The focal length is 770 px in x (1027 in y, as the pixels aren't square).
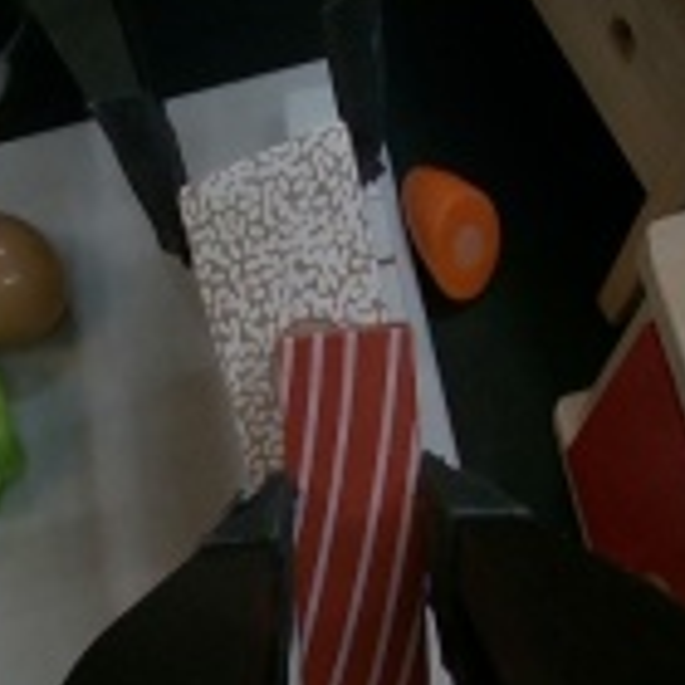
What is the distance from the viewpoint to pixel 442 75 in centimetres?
36.7

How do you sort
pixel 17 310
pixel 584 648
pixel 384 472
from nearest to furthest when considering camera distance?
pixel 584 648
pixel 384 472
pixel 17 310

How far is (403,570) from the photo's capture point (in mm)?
131

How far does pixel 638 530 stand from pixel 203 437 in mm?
160

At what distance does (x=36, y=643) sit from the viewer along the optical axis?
271 millimetres

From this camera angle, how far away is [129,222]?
1.101 feet

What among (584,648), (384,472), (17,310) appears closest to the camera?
(584,648)

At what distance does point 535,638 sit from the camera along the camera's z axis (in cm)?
8.5

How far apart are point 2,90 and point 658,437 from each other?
0.923 feet

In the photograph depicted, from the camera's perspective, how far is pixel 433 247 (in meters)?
0.310

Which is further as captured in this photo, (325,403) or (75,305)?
(75,305)

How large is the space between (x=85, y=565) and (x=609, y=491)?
19.1 cm

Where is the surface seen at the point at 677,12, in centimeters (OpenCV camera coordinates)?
(9.6, -7.0, 22.7)

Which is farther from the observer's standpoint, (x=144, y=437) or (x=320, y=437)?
(x=144, y=437)

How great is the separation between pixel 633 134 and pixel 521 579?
0.648 ft

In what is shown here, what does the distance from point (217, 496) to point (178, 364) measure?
0.153ft

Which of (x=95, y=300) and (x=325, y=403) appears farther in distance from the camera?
(x=95, y=300)

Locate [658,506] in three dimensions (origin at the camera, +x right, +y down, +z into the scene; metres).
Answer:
(0.096, 0.038, 0.235)

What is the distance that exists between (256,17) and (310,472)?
0.919 ft

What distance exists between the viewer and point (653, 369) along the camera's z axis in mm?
226

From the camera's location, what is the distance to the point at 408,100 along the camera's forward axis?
14.21 inches

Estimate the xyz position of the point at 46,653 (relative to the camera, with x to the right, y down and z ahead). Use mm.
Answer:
(-108, 85, 270)

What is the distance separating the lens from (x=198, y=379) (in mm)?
309
